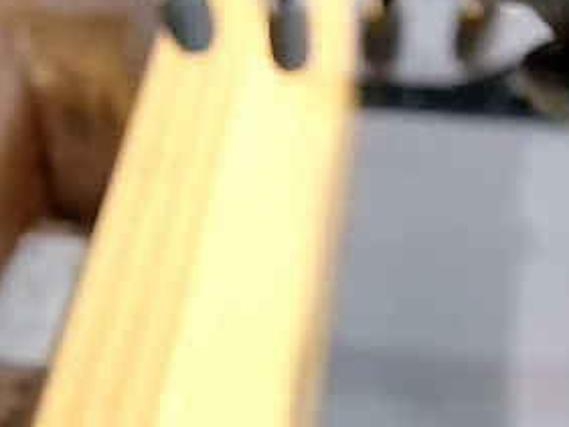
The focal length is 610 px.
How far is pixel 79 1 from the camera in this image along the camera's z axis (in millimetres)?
483

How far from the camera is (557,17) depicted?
0.06 m

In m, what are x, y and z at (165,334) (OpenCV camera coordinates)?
(-0.047, 0.049, 0.252)

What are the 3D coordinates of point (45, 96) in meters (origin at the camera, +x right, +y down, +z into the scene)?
(-0.189, -0.093, 0.495)

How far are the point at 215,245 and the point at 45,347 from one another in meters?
0.25

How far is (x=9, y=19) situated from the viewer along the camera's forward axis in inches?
20.01

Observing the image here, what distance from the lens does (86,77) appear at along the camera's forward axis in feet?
1.58

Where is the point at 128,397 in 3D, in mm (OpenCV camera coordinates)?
(-60, 71, 244)

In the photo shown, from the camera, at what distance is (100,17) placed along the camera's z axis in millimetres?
468

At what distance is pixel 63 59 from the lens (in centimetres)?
48.0

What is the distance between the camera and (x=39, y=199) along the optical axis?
0.52 m

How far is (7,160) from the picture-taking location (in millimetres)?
480

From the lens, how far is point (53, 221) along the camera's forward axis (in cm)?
53.7
